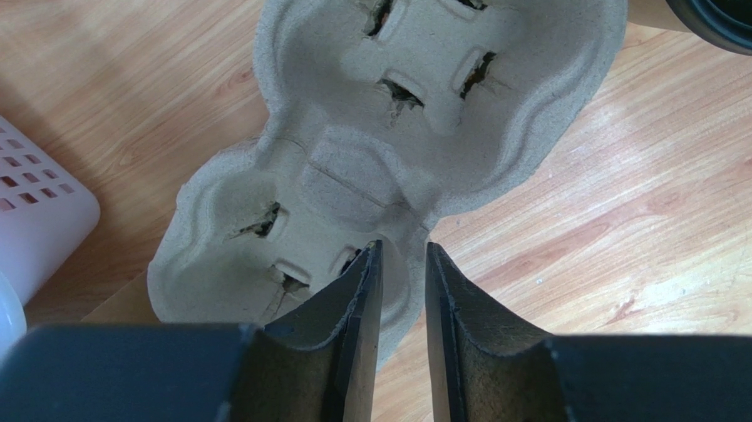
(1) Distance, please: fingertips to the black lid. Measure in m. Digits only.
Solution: 0.124
